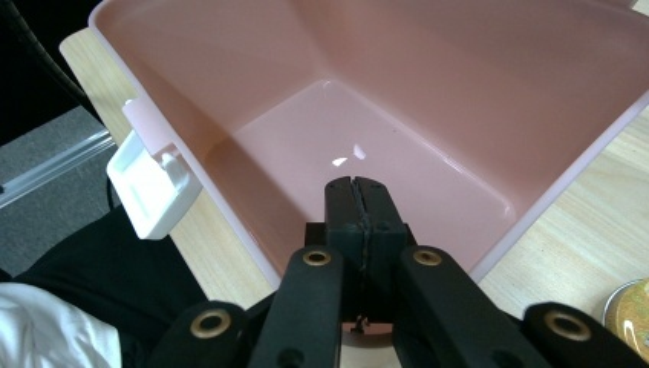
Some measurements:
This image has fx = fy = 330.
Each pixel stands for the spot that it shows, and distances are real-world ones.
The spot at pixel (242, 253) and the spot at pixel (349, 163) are 4.0 inches apart.
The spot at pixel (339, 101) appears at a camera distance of 11.4 inches.
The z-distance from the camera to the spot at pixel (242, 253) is 8.8 inches.
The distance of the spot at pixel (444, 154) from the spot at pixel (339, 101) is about 4.0 inches.
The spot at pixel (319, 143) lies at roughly 10.5 inches from the camera.
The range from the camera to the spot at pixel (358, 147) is 10.2 inches.
